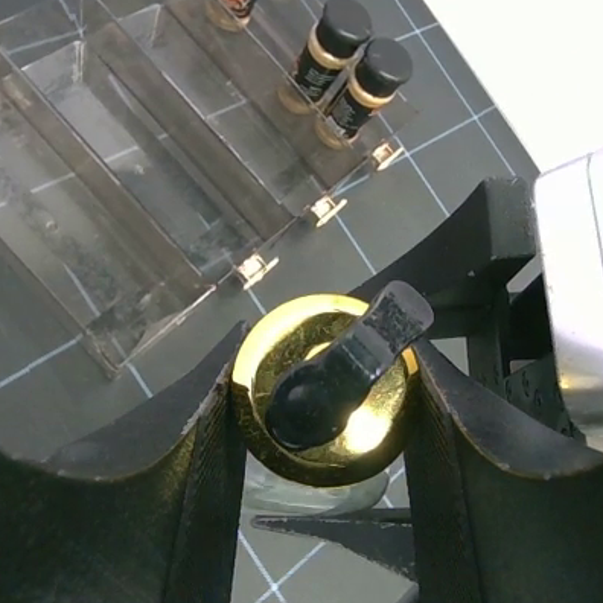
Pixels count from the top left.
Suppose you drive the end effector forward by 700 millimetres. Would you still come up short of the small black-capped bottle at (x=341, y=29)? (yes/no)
No
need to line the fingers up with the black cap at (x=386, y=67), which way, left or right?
Right
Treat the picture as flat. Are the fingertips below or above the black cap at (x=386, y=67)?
Below
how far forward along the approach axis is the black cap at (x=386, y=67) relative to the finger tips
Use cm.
~31.9 centimetres
